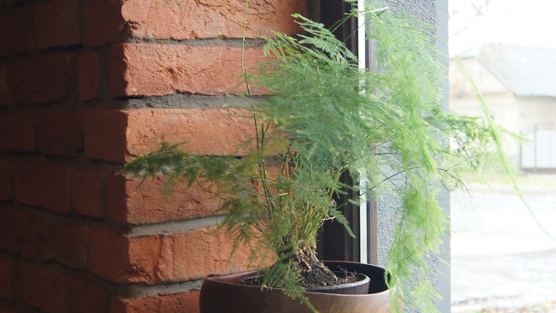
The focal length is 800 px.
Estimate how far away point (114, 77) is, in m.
1.006
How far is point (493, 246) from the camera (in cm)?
96.2
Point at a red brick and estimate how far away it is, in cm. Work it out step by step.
Position in the image: (164, 127)
Edges: (85, 134), (253, 129)
Size in pixels = √((253 - 85)² + (134 - 129)²) = 168 px
Actual size ≈ 21.6 cm
Depth = focal length × actual size / size in pixels = 800 × 21.6 / 168 = 102.9 cm
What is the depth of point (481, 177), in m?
0.875
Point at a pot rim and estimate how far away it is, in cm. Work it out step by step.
Position in the image: (255, 272)
Edges: (205, 279), (388, 289)
Size in pixels = √((388 - 205)² + (289 - 279)²) = 183 px
Actual size ≈ 21.7 cm
Depth = focal length × actual size / size in pixels = 800 × 21.7 / 183 = 94.9 cm
